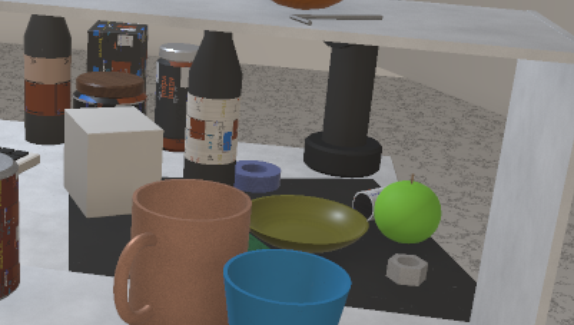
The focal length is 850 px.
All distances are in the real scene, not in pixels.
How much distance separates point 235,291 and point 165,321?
9.1 centimetres

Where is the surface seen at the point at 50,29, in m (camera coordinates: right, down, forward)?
(-0.297, -0.167, 1.053)

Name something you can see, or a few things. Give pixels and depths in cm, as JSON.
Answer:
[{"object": "box", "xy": [109, 158], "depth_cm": 85.8}, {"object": "bowl", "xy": [305, 224], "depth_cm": 90.0}]

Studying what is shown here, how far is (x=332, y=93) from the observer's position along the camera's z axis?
1.074 m

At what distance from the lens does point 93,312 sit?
0.668 m

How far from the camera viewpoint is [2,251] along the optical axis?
2.149 ft

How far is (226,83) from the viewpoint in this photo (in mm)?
922

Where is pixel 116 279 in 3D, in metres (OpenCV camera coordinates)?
(-0.119, 0.082, 0.586)

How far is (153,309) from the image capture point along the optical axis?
0.624 meters

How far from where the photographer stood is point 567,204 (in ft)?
1.617

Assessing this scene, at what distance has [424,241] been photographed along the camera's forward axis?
0.897 metres

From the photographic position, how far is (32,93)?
1074mm
